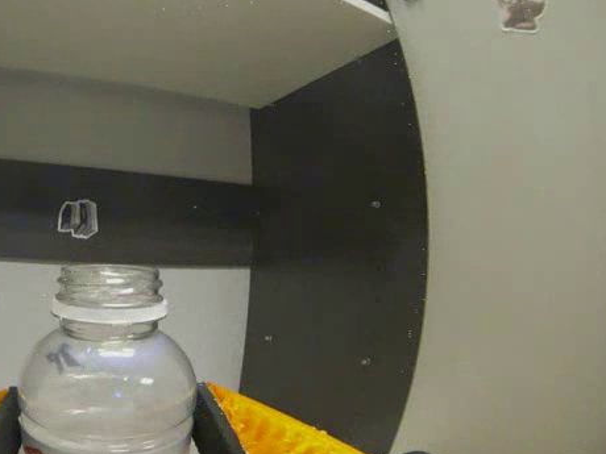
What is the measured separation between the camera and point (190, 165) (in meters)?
0.452

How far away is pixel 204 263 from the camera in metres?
0.457

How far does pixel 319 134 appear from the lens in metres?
0.422

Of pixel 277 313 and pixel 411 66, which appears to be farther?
pixel 277 313

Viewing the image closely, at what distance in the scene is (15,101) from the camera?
325 mm

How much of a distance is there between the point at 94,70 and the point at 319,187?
267 millimetres

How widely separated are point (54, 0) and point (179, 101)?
0.221 m

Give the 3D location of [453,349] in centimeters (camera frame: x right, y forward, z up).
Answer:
(12.0, 28.6, -9.7)

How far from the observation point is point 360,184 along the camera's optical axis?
0.379 metres

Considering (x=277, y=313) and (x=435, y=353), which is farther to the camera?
(x=277, y=313)

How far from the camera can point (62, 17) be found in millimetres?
257

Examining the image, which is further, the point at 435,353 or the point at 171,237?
the point at 171,237

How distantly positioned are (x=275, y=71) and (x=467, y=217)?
25.0cm

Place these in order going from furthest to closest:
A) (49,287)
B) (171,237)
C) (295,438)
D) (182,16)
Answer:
(171,237)
(49,287)
(182,16)
(295,438)

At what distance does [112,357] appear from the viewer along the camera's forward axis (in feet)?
0.344

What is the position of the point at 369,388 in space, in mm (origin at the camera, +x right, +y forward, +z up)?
(71, 344, -154)

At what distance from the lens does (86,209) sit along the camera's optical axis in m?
0.371

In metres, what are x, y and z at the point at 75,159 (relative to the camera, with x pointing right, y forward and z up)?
(-0.221, 0.366, 0.077)

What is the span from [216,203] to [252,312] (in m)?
0.152

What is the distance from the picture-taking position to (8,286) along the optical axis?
1.041 feet

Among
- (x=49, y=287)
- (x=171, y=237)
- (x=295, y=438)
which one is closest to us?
(x=295, y=438)

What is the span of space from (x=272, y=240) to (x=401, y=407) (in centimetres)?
25.3

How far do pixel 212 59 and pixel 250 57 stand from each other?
3.8cm
